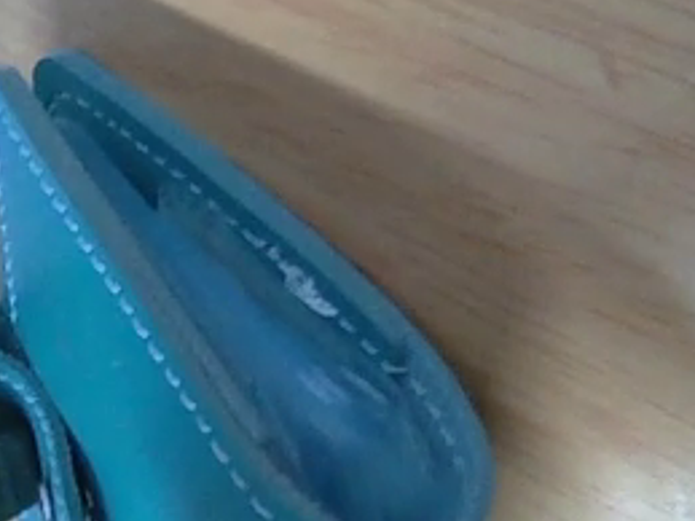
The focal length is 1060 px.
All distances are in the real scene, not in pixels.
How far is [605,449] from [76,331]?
2.21 inches

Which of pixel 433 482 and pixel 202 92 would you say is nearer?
pixel 433 482

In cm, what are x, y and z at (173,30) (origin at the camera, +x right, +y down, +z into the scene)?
(-1.7, -2.3, 10.7)

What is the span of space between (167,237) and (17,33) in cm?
3.9

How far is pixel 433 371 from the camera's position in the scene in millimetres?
93

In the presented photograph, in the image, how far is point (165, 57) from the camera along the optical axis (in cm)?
11.0

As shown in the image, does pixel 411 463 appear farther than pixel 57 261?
No

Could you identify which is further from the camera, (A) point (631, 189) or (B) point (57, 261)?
(B) point (57, 261)

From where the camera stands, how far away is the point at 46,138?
0.364ft

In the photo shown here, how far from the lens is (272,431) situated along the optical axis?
0.300 feet

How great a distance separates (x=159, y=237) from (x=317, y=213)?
1.7 centimetres

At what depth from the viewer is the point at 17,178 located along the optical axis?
0.12m

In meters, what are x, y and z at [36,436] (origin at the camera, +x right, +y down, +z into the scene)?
(-0.039, 0.022, 0.133)

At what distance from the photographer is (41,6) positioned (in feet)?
0.40

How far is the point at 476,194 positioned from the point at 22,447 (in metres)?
0.08

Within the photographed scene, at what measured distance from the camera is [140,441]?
0.337 feet

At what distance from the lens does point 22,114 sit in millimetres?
113

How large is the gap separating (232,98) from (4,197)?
0.109ft

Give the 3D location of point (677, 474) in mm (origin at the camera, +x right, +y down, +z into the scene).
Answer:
(27, 17, 84)

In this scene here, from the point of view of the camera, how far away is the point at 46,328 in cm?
12.0
